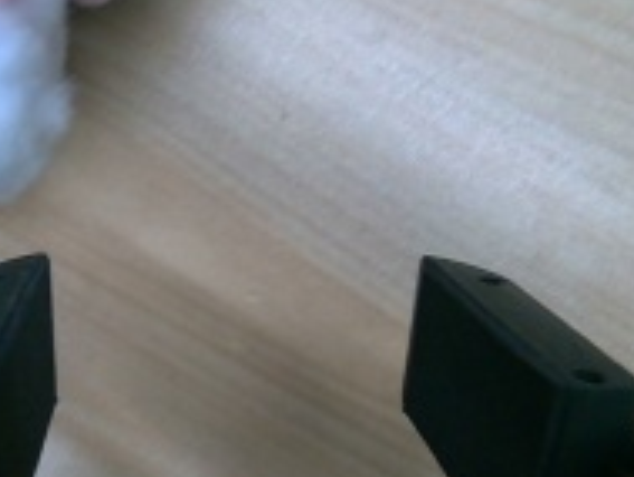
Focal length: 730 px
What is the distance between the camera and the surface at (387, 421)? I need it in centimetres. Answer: 12.8cm, roughly.
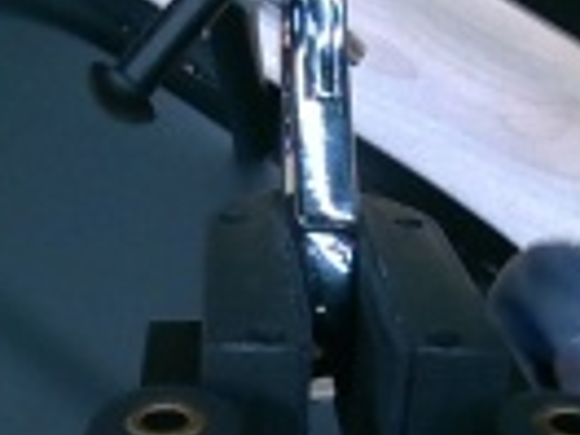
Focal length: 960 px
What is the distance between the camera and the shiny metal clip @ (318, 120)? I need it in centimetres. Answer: 9.5cm, roughly.
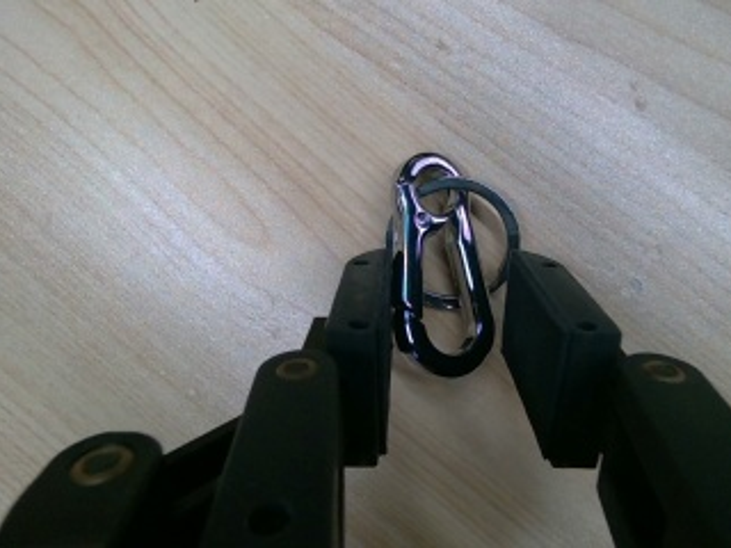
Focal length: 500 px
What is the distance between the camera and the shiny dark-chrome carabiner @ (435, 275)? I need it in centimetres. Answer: 10.1cm, roughly.
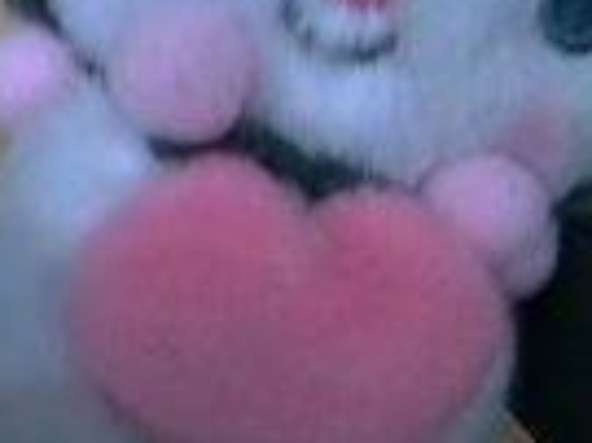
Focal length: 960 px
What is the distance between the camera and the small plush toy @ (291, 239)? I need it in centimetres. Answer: 6.6cm, roughly.
